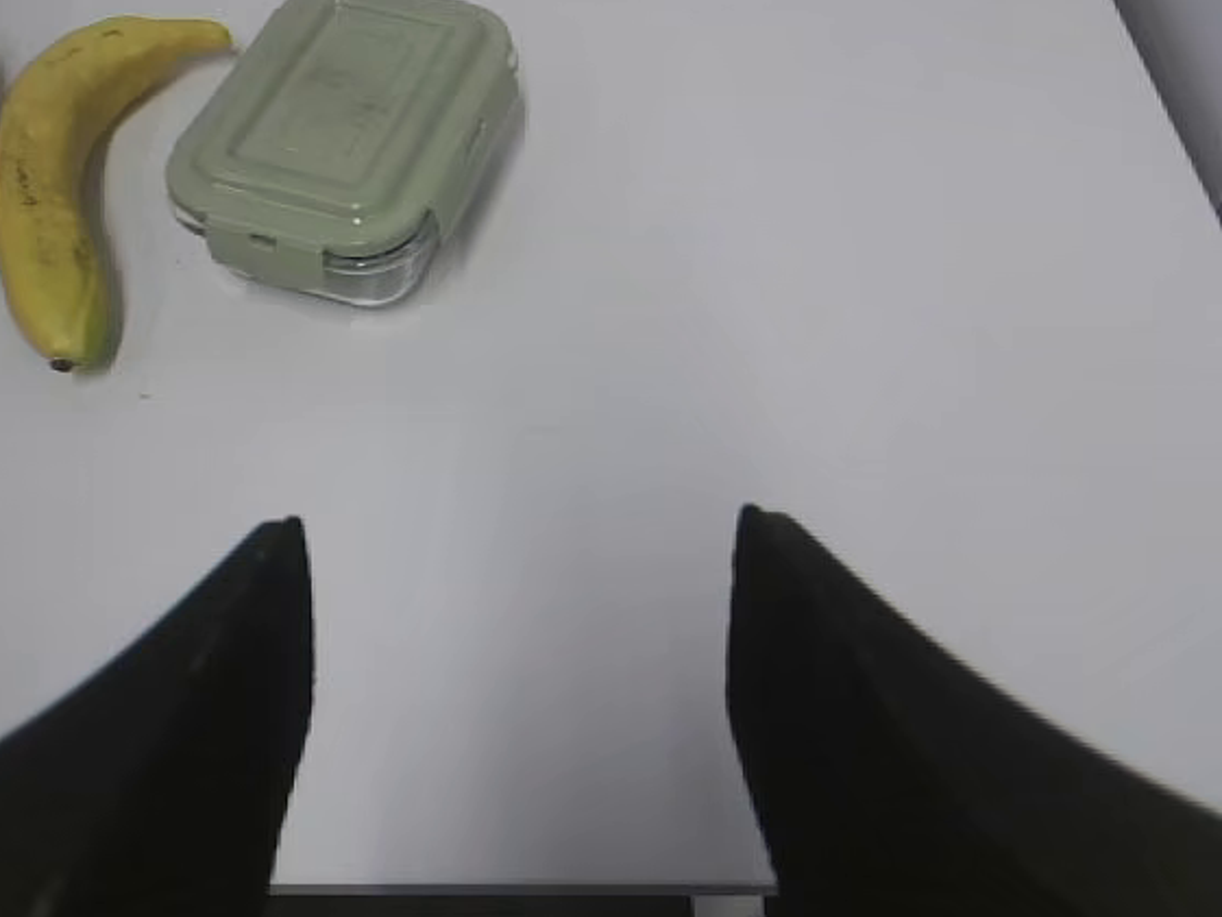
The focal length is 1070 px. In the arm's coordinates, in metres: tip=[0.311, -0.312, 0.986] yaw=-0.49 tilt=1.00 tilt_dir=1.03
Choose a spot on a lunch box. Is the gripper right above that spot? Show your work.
Lunch box: pixel (347, 136)
Where the gripper would land: (446, 881)
Offset right in the image ≈ -0.045 m
Offset up in the image ≈ 0.247 m
Image right, in the arm's axes = (cos(yaw), sin(yaw)) = (cos(-0.49), sin(-0.49)) = (0.882, -0.471)
Image up, in the arm's axes = (-sin(yaw), cos(yaw)) = (0.471, 0.882)
Move = offset right × image right + offset up × image up = -0.045 × (0.882, -0.471) + 0.247 × (0.471, 0.882) = (0.077, 0.239) m
Target = tip + move = (0.311, -0.312) + (0.077, 0.239) = (0.388, -0.073) m
Distance to move = √(0.077² + 0.239²) = 0.251 m
Lined up (within 0.02 m)? 0.251 ≥ 0.02, so no
